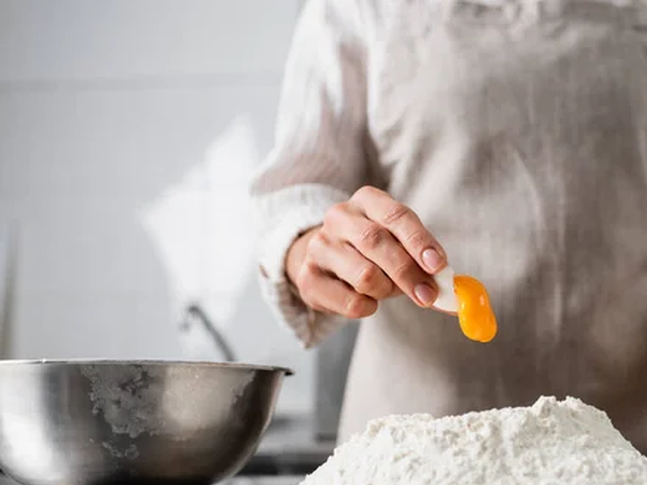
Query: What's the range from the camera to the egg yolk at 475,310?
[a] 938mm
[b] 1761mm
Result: a
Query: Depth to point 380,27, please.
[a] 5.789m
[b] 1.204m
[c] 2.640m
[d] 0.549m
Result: b
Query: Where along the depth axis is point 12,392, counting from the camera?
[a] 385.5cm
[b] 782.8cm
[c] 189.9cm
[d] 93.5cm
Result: d
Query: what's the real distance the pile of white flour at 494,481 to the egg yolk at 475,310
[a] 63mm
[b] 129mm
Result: b
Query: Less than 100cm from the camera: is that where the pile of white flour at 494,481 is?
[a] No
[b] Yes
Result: b
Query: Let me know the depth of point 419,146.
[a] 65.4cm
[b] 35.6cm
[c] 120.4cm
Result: c
